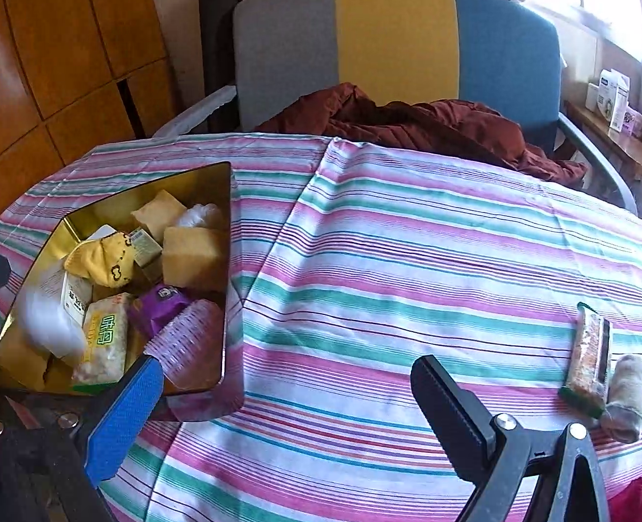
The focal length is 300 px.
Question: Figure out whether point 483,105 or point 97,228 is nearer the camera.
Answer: Point 97,228.

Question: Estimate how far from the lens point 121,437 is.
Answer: 6.3 centimeters.

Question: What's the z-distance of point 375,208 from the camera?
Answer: 33.5 centimeters.

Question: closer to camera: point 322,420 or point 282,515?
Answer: Point 282,515.

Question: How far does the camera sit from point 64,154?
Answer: 71.8 centimeters.

